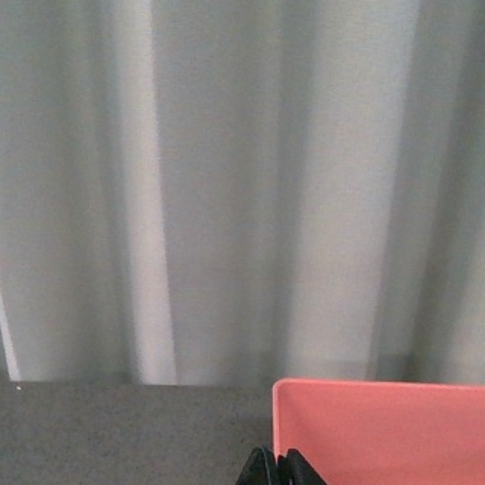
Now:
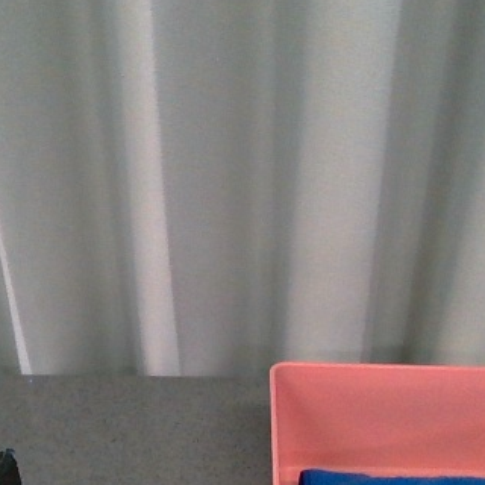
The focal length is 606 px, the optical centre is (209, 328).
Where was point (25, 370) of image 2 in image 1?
[13, 376]
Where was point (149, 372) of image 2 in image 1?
[144, 380]
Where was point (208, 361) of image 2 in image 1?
[206, 369]
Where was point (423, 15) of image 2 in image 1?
[443, 7]
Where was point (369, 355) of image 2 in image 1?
[374, 365]
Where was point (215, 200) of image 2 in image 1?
[217, 201]
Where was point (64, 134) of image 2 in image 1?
[56, 128]
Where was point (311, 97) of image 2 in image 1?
[321, 93]
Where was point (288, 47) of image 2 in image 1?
[297, 39]
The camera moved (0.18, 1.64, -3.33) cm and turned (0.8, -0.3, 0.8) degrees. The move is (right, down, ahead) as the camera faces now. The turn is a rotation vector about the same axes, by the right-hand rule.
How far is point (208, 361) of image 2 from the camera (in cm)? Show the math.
Match in image 1: (206, 369)
Lens distortion: small
Without the rotation = (206, 369) rotated by (-0.8, 0.3, -0.8) degrees = (210, 378)
Parallax in y = 378 - 361 = 17 px
Pixels from centre = 378 - 328 = 50 px
Depth = (focal length * move down - pixels from centre * move ahead) / parallax = (606 * 1.64 - 50 * (-3.33)) / 17 = (993.84 - (-166.5)) / 17 = 1160.34 / 17 = 68.3 cm
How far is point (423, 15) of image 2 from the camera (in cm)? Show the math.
Match in image 1: (443, 7)
Lens distortion: too large to triangulate
Estimated depth ~ 49.7 cm
